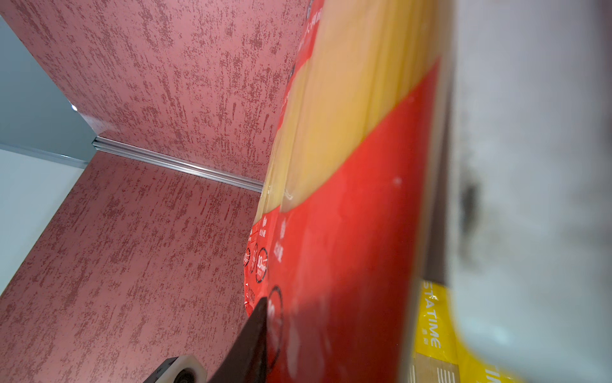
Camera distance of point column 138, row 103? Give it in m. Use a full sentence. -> The camera depth at point column 138, row 103 is 0.591 m.
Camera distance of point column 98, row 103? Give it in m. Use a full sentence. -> The camera depth at point column 98, row 103 is 0.607 m.
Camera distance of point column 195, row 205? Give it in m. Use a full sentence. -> The camera depth at point column 195, row 205 is 0.811 m.
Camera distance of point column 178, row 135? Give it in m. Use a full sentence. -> The camera depth at point column 178, row 135 is 0.694 m.
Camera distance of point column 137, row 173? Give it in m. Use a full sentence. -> The camera depth at point column 137, row 173 is 0.788 m.
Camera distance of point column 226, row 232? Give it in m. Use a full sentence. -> The camera depth at point column 226, row 232 is 0.808 m.
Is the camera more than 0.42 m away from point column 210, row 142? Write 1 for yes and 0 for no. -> 1
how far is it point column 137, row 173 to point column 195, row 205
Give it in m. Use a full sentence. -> The distance of point column 137, row 173 from point column 195, row 205 is about 0.230 m.
